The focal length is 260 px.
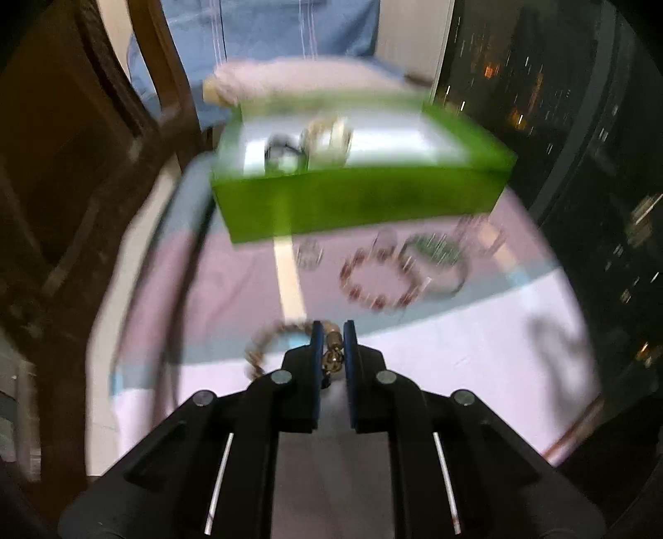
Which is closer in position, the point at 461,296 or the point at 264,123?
the point at 461,296

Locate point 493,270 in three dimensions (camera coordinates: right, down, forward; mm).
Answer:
(150, 6, 202)

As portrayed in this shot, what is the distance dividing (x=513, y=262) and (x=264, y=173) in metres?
0.24

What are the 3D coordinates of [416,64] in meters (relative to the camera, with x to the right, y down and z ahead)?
(0.372, -0.875, 0.822)

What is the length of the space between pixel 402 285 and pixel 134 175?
0.22 metres

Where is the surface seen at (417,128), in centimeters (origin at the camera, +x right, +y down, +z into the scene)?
(13.5, -21.3, 34.6)

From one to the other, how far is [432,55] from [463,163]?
1.09 meters

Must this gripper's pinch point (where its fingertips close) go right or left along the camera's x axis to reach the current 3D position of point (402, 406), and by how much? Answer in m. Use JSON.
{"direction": "right", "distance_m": 0.021}

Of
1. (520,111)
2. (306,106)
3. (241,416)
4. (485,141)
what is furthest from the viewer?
(520,111)

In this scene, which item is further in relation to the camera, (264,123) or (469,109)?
(469,109)

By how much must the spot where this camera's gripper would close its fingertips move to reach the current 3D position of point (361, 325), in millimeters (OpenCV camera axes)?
(21, 7, 39)

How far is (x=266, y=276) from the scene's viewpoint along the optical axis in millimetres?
192

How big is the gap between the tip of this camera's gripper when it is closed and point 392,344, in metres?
0.06

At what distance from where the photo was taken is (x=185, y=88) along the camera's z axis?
0.20 metres

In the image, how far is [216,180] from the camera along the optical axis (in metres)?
0.15

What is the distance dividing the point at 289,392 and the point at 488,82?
113.8cm

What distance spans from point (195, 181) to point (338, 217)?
153mm

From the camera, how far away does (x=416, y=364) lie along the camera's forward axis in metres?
0.15

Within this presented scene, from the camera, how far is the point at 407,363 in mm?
153

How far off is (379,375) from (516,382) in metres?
0.15

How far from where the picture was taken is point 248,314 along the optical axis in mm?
171

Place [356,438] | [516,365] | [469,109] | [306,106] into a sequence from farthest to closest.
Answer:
[469,109] > [306,106] > [516,365] > [356,438]

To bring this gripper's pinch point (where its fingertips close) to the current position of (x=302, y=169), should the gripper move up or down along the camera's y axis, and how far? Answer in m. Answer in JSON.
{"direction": "up", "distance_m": 0.099}

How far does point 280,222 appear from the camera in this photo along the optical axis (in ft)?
0.65

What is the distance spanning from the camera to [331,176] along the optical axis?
0.571 ft

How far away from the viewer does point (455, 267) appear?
0.20 metres

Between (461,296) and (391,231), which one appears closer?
(461,296)
